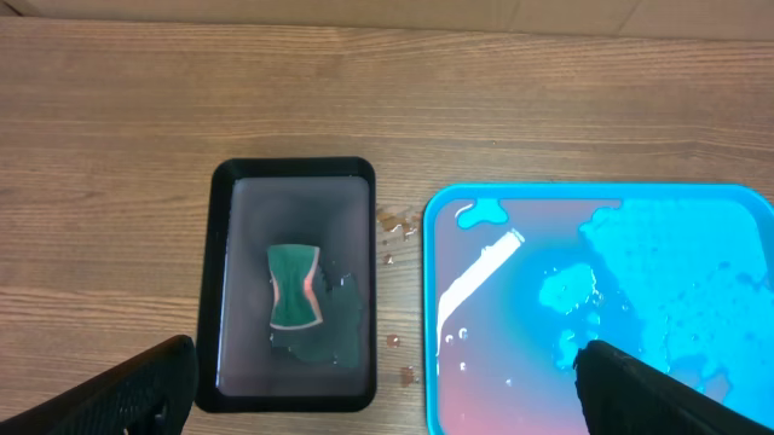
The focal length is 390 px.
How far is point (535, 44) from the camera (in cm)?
53.5
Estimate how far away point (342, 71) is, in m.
0.525
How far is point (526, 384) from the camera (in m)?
0.427
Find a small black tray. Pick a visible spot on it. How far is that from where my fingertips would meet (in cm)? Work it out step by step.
Where the fingertips would meet: at (385, 357), depth ~ 9.5 cm
Small black tray: at (272, 192), depth ~ 48.1 cm
Ahead = object depth - fingertip depth = 48.1 - 9.5 = 38.6 cm
Right of the fingertips ~ -14.2 cm
Down from the fingertips ~ -6.6 cm
Total distance = sqrt(ahead**2 + right**2 + down**2) = sqrt(38.6**2 + (-14.2)**2 + (-6.6)**2) = 41.7 cm
